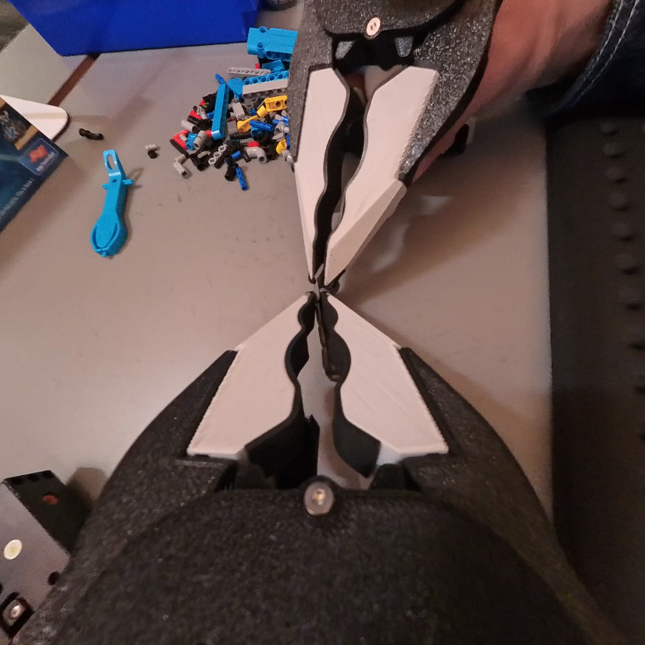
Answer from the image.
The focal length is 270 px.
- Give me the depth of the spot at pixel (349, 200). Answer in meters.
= 0.132
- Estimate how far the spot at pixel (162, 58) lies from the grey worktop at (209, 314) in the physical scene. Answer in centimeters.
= 35.1
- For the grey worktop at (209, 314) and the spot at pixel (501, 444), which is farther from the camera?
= grey worktop at (209, 314)
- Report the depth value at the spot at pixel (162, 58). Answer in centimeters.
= 32.2
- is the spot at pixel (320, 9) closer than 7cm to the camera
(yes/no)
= No.
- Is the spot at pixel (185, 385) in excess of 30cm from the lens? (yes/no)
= No.
